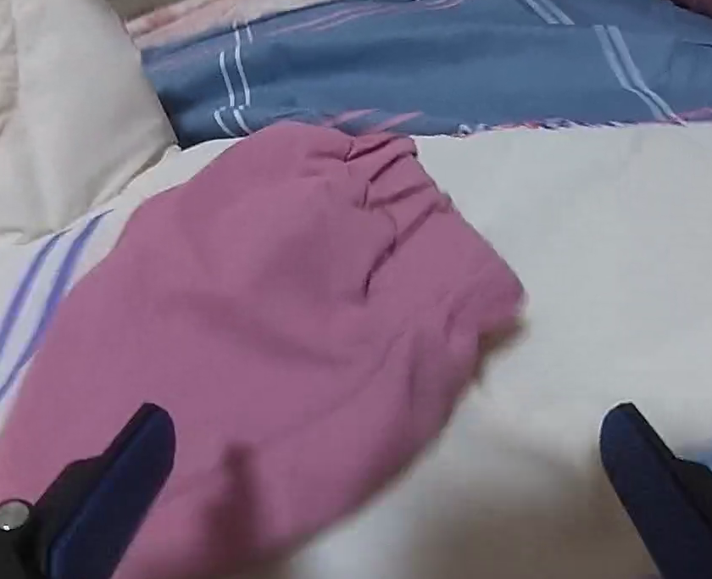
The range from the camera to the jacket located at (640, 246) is 16.6 cm.
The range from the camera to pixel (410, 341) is 14.0 cm.
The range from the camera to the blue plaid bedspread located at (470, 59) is 35.1 cm.
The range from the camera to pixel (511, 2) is 43.4 cm.
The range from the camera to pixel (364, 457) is 12.9 cm.
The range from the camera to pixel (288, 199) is 16.4 cm.
